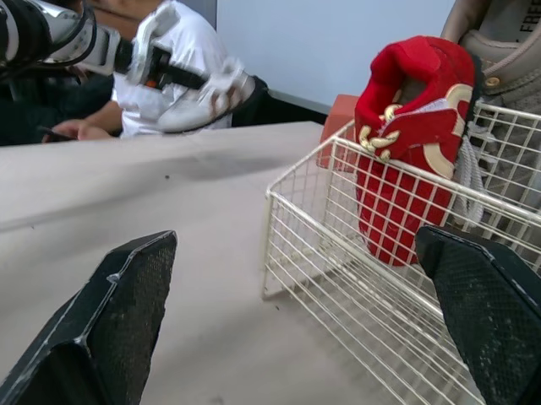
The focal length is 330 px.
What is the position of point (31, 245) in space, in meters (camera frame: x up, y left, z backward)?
(-0.039, 0.238, -0.328)

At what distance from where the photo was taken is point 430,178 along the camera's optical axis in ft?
0.669

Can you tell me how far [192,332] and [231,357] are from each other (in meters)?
0.038

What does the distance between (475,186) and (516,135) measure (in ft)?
0.145

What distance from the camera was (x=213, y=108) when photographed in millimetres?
494

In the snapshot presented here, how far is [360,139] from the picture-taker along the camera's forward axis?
228 millimetres

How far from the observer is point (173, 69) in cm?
44.5

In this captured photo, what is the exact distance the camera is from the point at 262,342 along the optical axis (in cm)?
25.4

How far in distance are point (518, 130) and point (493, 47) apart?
6.0 centimetres

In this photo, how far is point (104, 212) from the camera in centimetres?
39.2

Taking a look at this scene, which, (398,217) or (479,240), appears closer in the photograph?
(479,240)

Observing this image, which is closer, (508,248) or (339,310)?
(508,248)

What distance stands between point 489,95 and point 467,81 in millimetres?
48

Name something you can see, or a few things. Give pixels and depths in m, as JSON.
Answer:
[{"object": "white shirt", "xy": [187, 44], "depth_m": 0.803}]

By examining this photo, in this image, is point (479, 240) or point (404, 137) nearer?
point (479, 240)

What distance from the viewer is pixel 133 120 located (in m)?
0.829

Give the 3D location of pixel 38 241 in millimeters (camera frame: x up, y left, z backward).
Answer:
(-37, 235, -334)

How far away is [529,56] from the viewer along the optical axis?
0.202 meters
